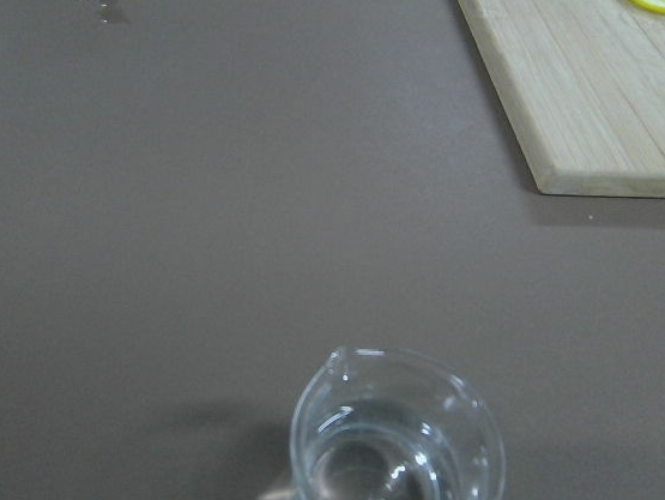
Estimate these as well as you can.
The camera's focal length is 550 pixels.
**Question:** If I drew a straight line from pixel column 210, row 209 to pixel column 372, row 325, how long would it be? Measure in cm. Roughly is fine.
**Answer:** 9 centimetres.

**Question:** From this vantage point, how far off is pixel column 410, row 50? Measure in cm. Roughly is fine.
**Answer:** 35 centimetres.

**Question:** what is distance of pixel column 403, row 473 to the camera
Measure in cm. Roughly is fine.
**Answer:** 19 centimetres.

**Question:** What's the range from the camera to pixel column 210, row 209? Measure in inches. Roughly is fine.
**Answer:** 10 inches.

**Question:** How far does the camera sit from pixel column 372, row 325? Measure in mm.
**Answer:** 220 millimetres.

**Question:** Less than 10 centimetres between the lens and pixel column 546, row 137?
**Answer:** No.

